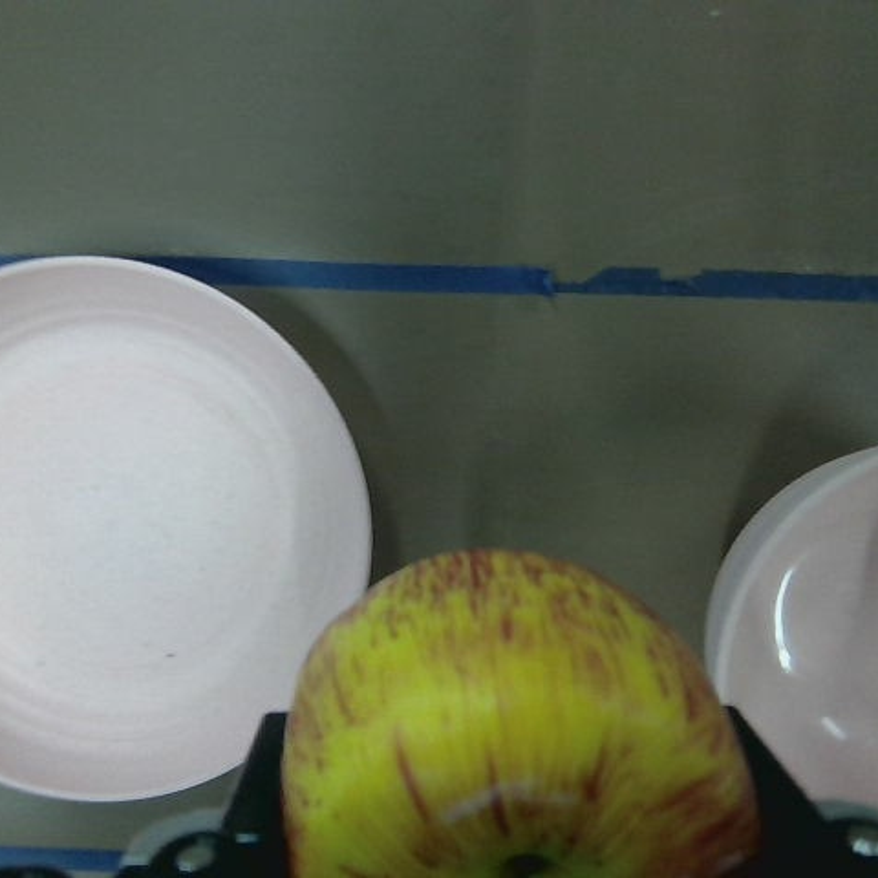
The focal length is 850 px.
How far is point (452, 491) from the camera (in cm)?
32.8
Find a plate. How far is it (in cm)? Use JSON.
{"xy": [107, 502], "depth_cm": 32.4}
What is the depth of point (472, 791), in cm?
11.7
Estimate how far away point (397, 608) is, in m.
0.137
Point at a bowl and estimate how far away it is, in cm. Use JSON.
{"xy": [858, 613], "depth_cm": 33.3}
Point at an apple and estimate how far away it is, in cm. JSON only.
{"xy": [502, 721], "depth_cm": 12.0}
